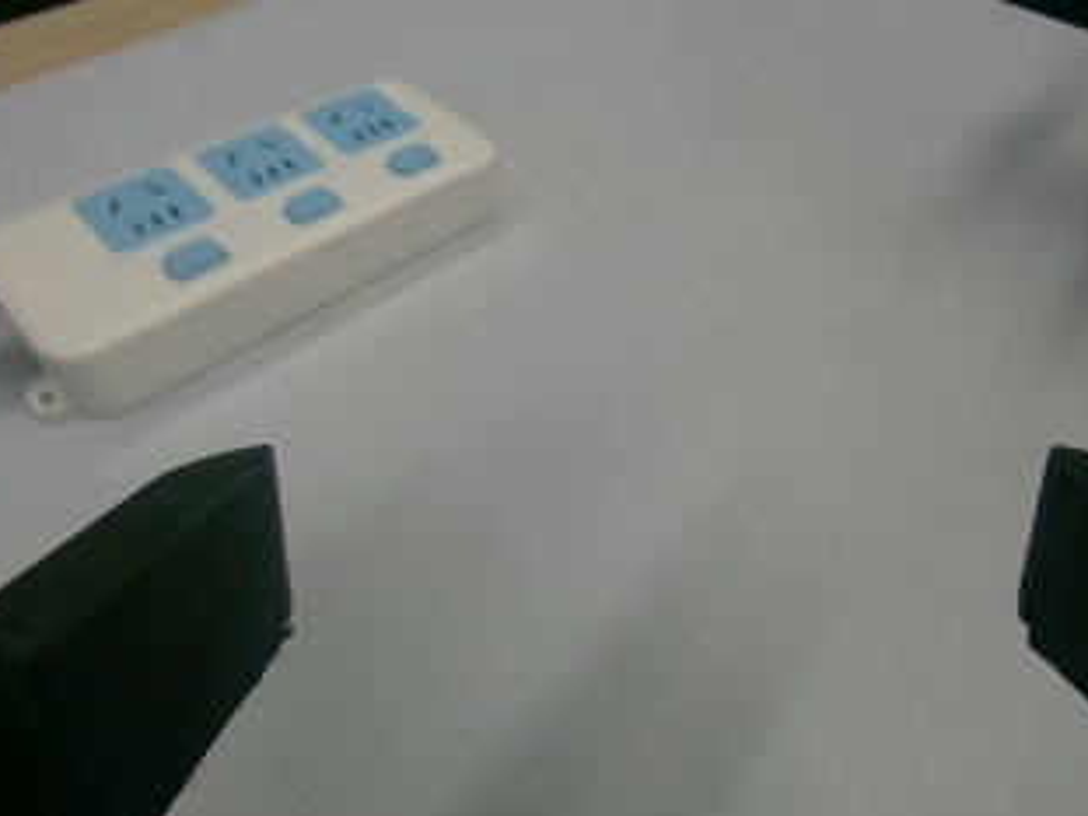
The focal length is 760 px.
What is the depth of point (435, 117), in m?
0.296
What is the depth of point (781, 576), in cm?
22.3
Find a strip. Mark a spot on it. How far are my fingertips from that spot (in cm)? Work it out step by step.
Where the fingertips would meet: pixel (649, 471), depth ≈ 11.4 cm
Strip: pixel (236, 239), depth ≈ 24.4 cm
Ahead = object depth - fingertip depth = 24.4 - 11.4 = 13.0 cm
Right of the fingertips ≈ -12.2 cm
Down from the fingertips ≈ -6.6 cm
Straight-line distance = sqrt(ahead^2 + right^2 + down^2) = sqrt(13.0^2 + (-12.2)^2 + (-6.6)^2) = 19.0 cm
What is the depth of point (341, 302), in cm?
27.1
